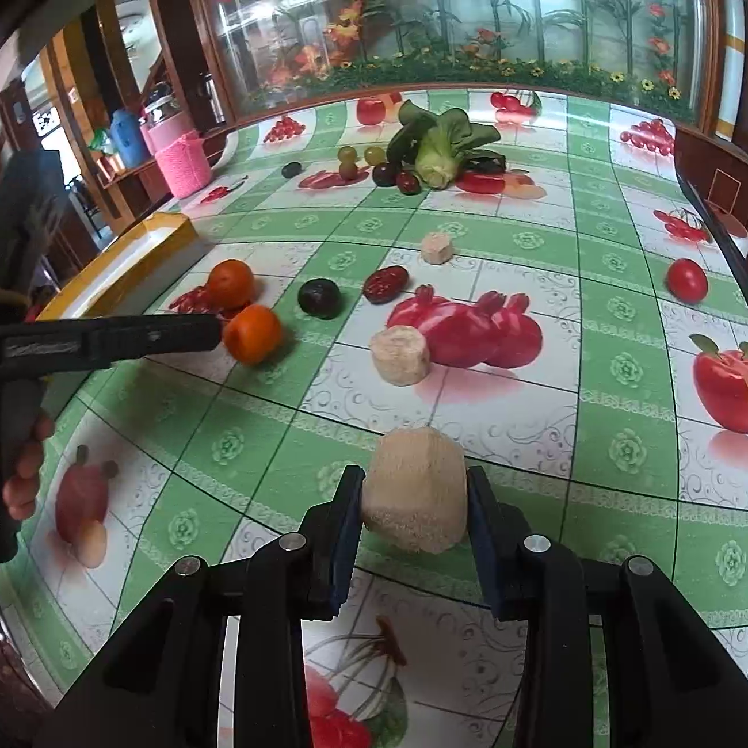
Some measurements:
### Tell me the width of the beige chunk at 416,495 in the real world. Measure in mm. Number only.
32

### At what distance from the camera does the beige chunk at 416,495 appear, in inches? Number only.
3.9

